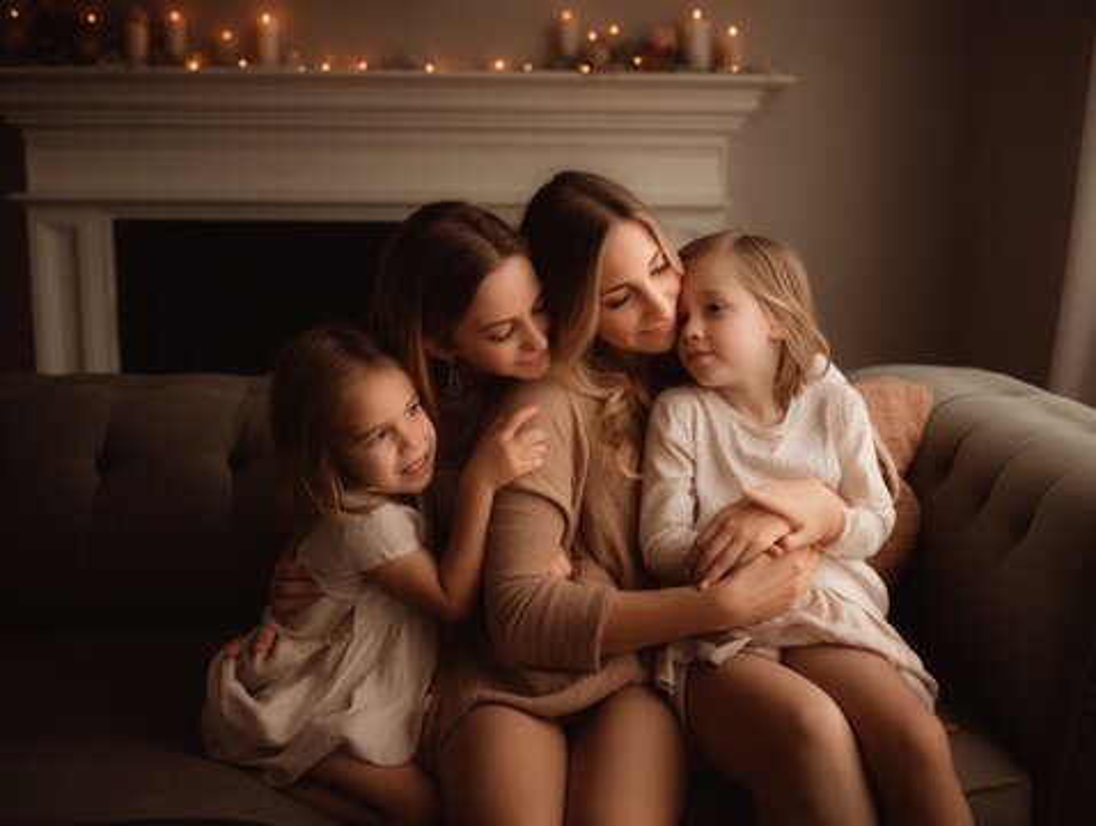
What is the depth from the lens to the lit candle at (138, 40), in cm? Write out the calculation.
Opposite edges: (137, 7), (137, 66)
Actual size across the line of sight ~ 18.9 cm
Apparent size = 66 - 7 = 59 px
Focal length ~ 1080 px
Depth = focal length * actual size / apparent size = 1080 * 18.9 / 59 = 346.0 cm
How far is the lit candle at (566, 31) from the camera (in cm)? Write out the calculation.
Opposite edges: (568, 10), (567, 58)
Actual size across the line of sight ~ 15.9 cm
Apparent size = sqrt((568 - 567)**2 + (58 - 10)**2) = 48 px
Depth = focal length * actual size / apparent size = 1080 * 15.9 / 48 = 357.8 cm
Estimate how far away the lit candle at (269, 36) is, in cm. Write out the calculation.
Opposite edges: (268, 12), (267, 67)
Actual size across the line of sight ~ 18.2 cm
Apparent size = sqrt((268 - 267)**2 + (67 - 12)**2) = 55 px
Depth = focal length * actual size / apparent size = 1080 * 18.2 / 55 = 357.4 cm
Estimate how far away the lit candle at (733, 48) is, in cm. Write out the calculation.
Opposite edges: (730, 24), (733, 73)
Actual size across the line of sight ~ 16.2 cm
Apparent size = sqrt((733 - 730)**2 + (73 - 24)**2) = 49 px
Depth = focal length * actual size / apparent size = 1080 * 16.2 / 49 = 357.1 cm
